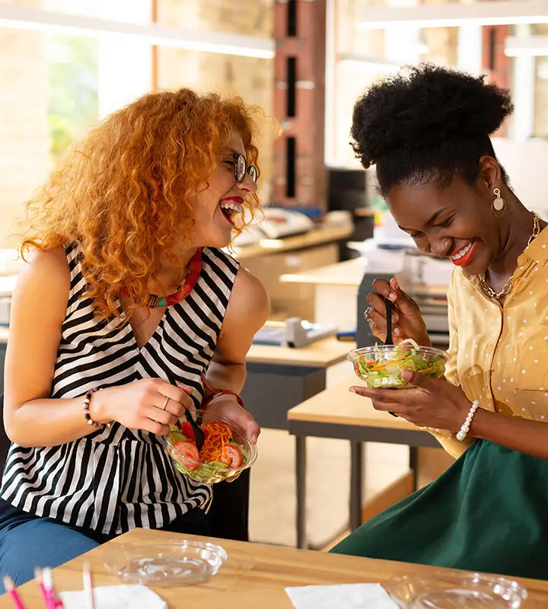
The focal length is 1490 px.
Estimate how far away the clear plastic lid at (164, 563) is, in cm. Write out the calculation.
Edge pixels: (103, 564), (227, 558)
True size ≈ 15.7 cm
Size in pixels = √((227 − 103)² + (564 − 558)²) = 124 px
Distance = focal length × true size / size in pixels = 1490 × 15.7 / 124 = 188.7 cm
